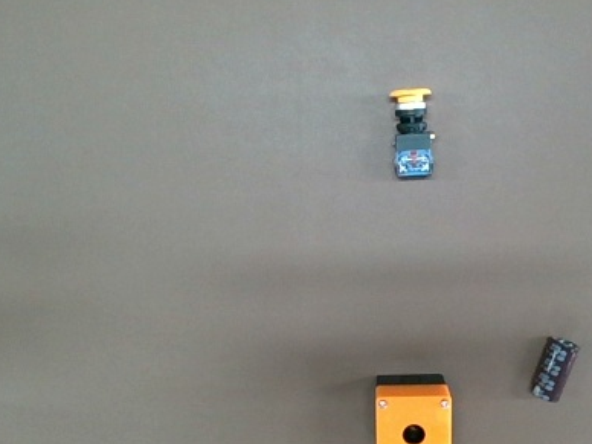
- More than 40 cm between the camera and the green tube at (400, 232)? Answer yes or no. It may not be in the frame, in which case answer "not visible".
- not visible
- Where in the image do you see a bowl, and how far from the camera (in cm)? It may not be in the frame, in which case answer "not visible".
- not visible
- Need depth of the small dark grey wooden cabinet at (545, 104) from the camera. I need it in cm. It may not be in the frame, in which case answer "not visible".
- not visible
